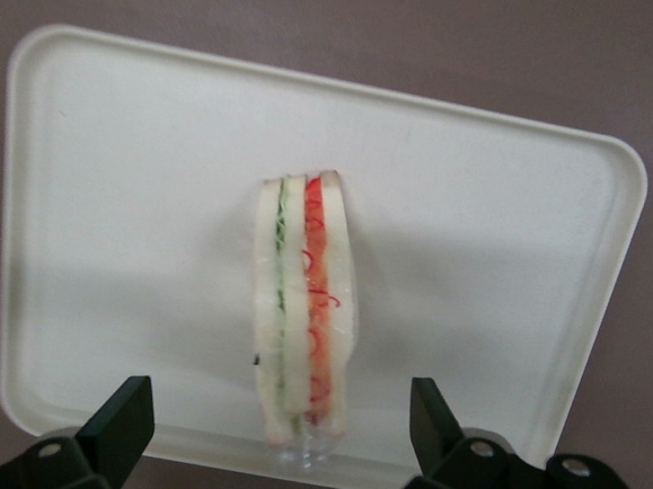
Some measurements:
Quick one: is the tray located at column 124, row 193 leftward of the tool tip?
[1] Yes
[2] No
1
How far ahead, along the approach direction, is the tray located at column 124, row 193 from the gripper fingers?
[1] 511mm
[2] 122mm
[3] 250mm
2
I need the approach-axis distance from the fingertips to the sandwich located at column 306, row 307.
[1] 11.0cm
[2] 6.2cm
2
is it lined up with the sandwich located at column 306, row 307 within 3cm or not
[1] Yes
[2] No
1
